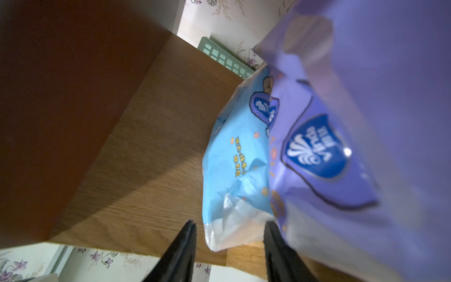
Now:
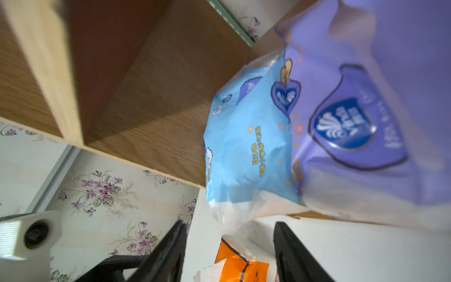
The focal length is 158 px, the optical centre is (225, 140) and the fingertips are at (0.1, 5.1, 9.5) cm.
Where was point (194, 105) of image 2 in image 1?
[183, 160]
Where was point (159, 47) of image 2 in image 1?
[142, 107]
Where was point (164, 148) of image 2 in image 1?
[144, 222]
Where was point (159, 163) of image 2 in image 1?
[138, 243]
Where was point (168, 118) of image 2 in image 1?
[152, 184]
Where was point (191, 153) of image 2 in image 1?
[179, 221]
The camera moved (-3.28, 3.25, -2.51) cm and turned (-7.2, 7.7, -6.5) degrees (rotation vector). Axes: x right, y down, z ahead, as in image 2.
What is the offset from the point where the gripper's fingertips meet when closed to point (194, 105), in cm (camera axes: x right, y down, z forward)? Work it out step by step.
In image 1: (183, 160)
Lens distortion: small
Corrected for the turn = (183, 160) rotated by (7.2, -7.7, 6.5) degrees = (159, 134)
Disparity in x = 159 - 194 = -35 px
Pixels from centre = 159 - 225 = -66 px
Depth = (focal length * move right - pixels from centre * move ahead) / disparity = (158 * (-3.28) - (-66) * (-2.51)) / (-35) = (-518.24 - 165.66) / (-35) = -683.9 / (-35) = 19.5 cm
Right of the camera: about -3.8 cm
Down from the camera: about -4.1 cm
From the fingertips = (right, down, depth) - fingertips = (-3.8, -4.1, 19.5) - (0.1, 5.1, 9.5) = (-3.9, -9.2, 10.0) cm
Would the fingertips close on that exact spot? no
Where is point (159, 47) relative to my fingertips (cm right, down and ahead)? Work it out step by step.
In image 1: (142, 107)
Lens distortion: small
Corrected for the turn = (142, 107) rotated by (7.2, -7.7, 6.5) degrees = (115, 70)
Disparity in x = 115 - 159 = -44 px
Pixels from centre = 115 - 225 = -110 px
Depth = (focal length * move right - pixels from centre * move ahead) / disparity = (158 * (-3.28) - (-110) * (-2.51)) / (-44) = (-518.24 - 276.1) / (-44) = -794.34 / (-44) = 18.1 cm
Right of the camera: about -7.5 cm
Down from the camera: about -10.0 cm
From the fingertips = (right, down, depth) - fingertips = (-7.5, -10.0, 18.1) - (0.1, 5.1, 9.5) = (-7.6, -15.1, 8.6) cm
Would the fingertips close on that exact spot? no
